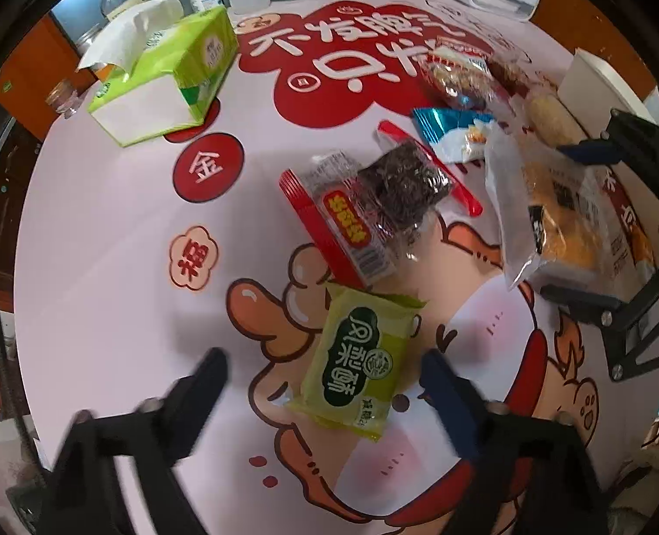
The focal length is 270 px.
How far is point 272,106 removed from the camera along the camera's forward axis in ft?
0.572

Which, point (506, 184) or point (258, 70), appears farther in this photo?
point (258, 70)

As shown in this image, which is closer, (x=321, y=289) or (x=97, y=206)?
(x=321, y=289)

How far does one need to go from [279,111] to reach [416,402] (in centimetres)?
20.9

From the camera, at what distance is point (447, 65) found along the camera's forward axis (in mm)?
147

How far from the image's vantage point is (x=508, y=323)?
0.128 m

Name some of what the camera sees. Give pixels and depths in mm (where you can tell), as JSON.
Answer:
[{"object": "green snack packet", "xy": [358, 359], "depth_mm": 110}, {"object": "white bin", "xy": [602, 84]}, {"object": "green tissue box", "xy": [166, 76], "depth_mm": 118}]

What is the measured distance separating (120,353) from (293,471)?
0.129 meters

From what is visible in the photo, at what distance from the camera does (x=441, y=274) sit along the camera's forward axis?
0.136 m

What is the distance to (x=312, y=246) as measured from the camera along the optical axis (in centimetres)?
14.2

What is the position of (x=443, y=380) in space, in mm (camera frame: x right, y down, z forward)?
(42, 41, 86)

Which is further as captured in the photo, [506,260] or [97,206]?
[97,206]

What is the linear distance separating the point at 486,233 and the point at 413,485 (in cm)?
15.2

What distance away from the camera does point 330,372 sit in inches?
4.25

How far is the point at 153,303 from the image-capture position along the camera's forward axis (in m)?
0.136

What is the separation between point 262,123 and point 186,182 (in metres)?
0.068

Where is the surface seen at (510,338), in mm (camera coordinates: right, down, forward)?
(105, 39, 125)

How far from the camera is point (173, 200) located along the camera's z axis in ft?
0.507
